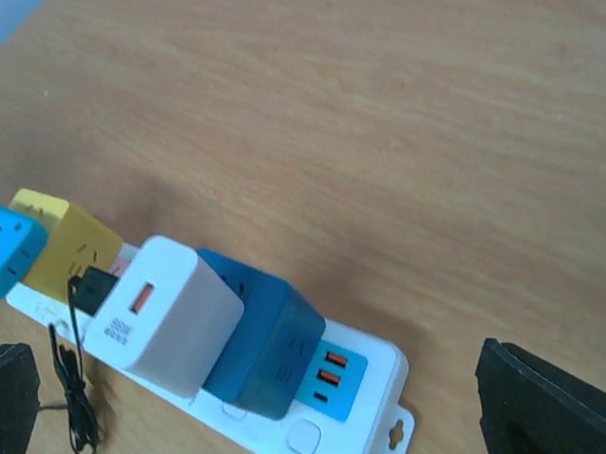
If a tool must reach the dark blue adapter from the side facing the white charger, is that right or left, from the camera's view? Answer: Left.
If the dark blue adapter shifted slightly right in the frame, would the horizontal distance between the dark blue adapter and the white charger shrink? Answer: No.
